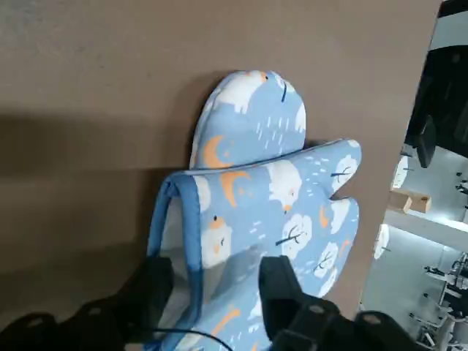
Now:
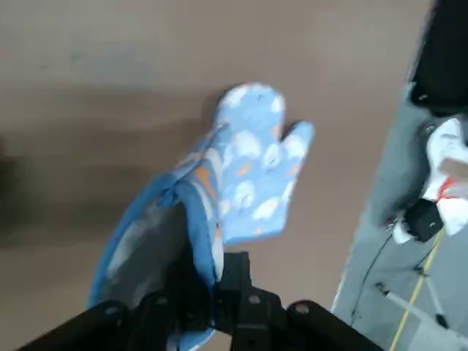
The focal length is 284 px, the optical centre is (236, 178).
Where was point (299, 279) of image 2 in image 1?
out of view
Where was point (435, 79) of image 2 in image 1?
hidden
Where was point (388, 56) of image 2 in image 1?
[405, 61]
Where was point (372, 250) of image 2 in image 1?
hidden
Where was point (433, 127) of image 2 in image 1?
hidden
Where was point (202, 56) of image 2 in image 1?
out of view
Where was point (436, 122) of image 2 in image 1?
hidden
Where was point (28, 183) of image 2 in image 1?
out of view
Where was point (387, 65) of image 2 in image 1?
[403, 73]
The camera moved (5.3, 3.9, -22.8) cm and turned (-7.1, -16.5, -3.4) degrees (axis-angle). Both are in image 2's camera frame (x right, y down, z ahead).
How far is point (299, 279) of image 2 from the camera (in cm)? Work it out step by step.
Match in image 1: out of view, so can't triangulate
Depth ≈ 62.0 cm
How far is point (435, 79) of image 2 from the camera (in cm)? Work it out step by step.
Match in image 1: hidden, so can't triangulate
Depth ≈ 102.0 cm
